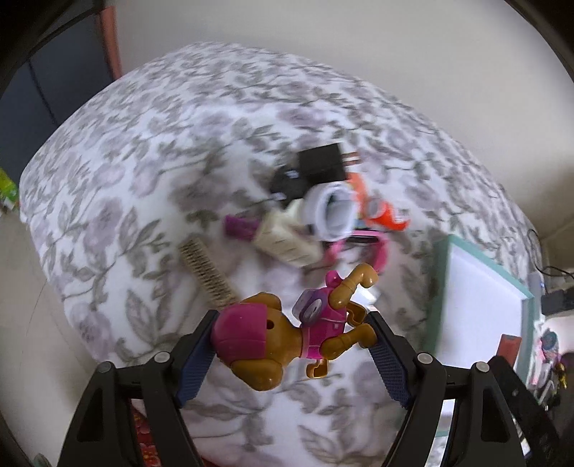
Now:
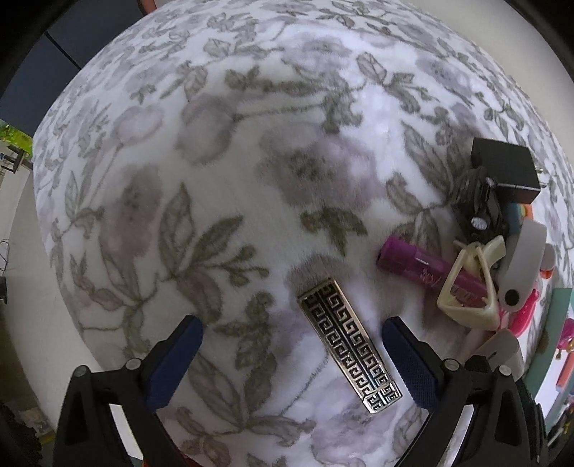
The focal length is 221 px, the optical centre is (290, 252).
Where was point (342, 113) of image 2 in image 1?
[215, 161]
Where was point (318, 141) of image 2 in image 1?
[200, 179]
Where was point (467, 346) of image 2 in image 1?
[313, 284]
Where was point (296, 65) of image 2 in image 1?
[196, 136]
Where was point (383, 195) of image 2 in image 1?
[231, 199]
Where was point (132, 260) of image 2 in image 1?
[104, 248]
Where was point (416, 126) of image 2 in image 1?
[260, 159]
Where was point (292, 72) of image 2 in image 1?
[192, 141]
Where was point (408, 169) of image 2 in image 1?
[249, 183]
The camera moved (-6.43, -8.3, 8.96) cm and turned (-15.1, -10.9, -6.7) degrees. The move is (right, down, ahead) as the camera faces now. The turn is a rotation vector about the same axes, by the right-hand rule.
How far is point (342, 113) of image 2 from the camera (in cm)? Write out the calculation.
Match in image 1: (215, 161)
Lens distortion: too large to triangulate
Depth by eye ≈ 12.1 cm
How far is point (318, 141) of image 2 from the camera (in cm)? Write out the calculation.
Match in image 1: (200, 179)
Lens distortion: too large to triangulate
Depth by eye ≈ 11.9 cm
